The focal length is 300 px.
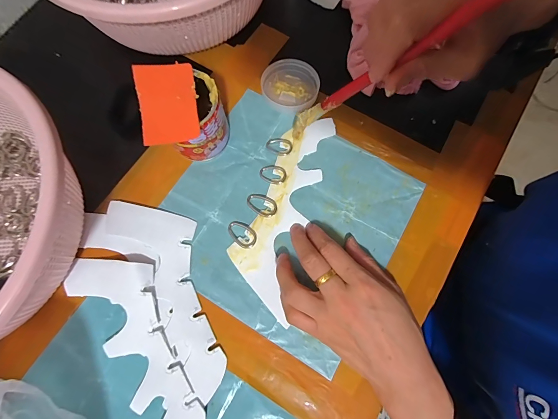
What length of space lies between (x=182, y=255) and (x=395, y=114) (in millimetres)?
280

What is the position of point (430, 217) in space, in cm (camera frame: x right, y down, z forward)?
(15.9, 0.8, 31.5)

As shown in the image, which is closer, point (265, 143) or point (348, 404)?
point (348, 404)

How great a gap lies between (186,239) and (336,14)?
1.224 ft

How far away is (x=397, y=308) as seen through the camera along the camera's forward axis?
24.9cm

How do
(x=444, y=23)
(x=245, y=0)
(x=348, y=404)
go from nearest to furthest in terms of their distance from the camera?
(x=444, y=23)
(x=348, y=404)
(x=245, y=0)

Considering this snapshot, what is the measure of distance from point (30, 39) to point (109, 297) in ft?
1.13

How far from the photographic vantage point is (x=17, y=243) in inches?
12.04

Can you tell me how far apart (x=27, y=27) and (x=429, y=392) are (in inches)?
23.62

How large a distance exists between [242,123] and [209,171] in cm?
6.9

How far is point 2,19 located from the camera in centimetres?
37.9

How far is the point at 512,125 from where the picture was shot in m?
0.35

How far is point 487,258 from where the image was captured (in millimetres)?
299

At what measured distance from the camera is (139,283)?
0.953 ft

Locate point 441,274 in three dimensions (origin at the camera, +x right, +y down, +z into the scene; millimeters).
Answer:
(162, 65, 300)

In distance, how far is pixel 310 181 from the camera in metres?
0.33

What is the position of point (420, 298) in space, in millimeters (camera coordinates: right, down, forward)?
(136, 86, 289)

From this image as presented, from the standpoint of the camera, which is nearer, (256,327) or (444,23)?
(444,23)

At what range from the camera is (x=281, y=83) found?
35.4 cm

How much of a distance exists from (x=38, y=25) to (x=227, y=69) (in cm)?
25.6

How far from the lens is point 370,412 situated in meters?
0.27

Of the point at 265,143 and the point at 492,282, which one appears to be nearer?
the point at 492,282

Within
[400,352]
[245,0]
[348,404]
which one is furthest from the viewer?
[245,0]
